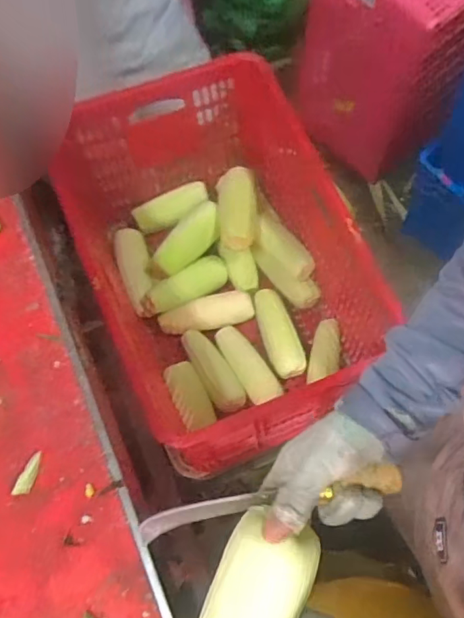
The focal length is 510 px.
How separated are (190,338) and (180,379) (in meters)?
0.087

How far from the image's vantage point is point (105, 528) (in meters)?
0.553

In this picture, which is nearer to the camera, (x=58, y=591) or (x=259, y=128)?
(x=58, y=591)

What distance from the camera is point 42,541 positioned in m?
0.550

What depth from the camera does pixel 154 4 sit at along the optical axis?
1359 mm

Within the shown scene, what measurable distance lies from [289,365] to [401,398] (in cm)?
66.2

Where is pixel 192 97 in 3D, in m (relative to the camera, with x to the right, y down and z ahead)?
(-0.057, -0.350, 0.978)

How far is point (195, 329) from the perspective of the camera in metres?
1.039

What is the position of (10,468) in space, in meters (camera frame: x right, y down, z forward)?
(-0.249, 0.188, 0.591)

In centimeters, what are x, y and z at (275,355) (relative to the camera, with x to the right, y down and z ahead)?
(9.1, 10.2, 101.6)

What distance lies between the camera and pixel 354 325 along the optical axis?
918mm

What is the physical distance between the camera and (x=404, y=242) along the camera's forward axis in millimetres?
1425

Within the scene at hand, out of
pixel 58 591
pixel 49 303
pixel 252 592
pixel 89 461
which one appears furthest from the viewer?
pixel 49 303

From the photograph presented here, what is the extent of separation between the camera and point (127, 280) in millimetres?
1086

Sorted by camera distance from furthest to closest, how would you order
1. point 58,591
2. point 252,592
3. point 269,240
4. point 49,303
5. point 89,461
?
point 269,240
point 49,303
point 89,461
point 58,591
point 252,592

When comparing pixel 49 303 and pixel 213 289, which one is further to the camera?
pixel 213 289

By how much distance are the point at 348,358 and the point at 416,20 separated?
0.681 meters

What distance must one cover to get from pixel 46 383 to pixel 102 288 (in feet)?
0.715

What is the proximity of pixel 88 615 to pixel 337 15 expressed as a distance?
1.236 meters

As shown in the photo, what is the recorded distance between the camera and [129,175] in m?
1.115

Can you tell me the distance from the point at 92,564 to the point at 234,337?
1.827ft

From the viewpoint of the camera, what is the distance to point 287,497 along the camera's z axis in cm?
31.6

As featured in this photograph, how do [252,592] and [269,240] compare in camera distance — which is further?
[269,240]
